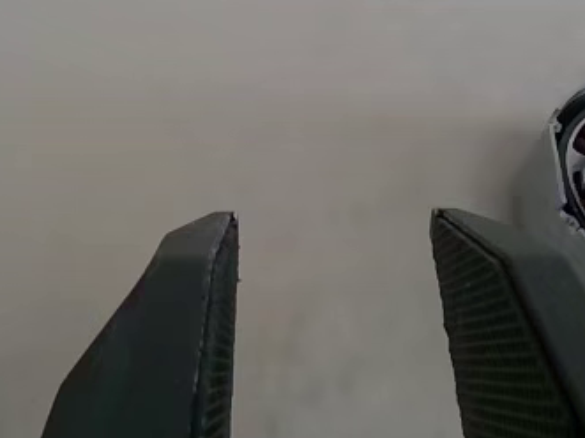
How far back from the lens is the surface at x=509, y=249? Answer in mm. 80 mm.
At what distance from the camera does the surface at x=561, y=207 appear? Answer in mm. 197 mm.
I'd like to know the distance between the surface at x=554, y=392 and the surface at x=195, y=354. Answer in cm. 3.3 cm.
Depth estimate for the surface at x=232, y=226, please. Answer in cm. 10.1 cm.
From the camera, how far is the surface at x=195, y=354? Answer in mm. 68 mm.
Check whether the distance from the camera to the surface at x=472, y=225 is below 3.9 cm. No.
